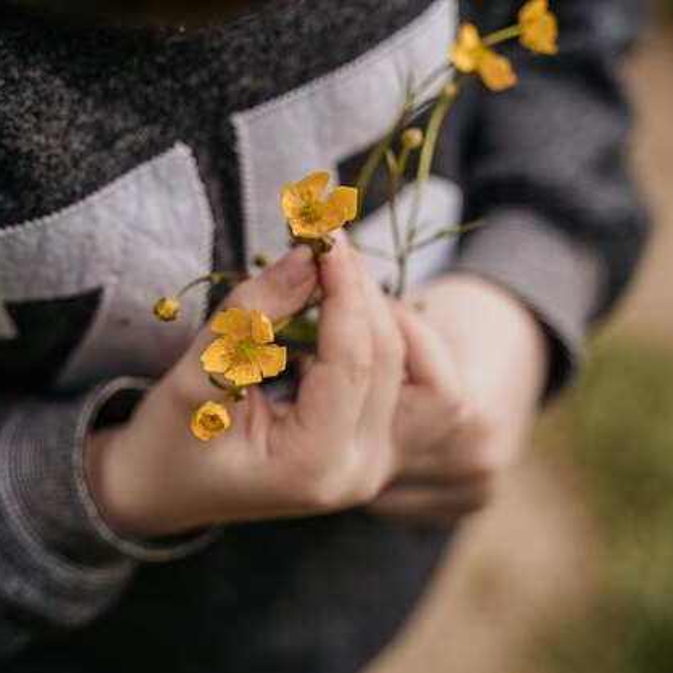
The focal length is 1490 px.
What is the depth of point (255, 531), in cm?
51.0
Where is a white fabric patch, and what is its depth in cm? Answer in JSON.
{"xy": [73, 263], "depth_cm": 40.4}
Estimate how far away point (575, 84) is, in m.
0.53
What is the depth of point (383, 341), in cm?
39.2
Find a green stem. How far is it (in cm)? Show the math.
Pixel: (423, 178)
Edges: (394, 294), (457, 76)
Apparent span = √((457 - 394)² + (294 - 76)²) = 227 px
True span ≈ 6.6 cm
Distance = focal length · true span / apparent span = 1490 · 6.6 / 227 = 43.3 cm
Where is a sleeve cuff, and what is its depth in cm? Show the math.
Pixel: (65, 486)
Edges: (23, 407), (118, 565)
Apparent span = √((118 - 23)² + (565 - 407)²) = 184 px
True span ≈ 5.5 cm
Distance = focal length · true span / apparent span = 1490 · 5.5 / 184 = 44.5 cm
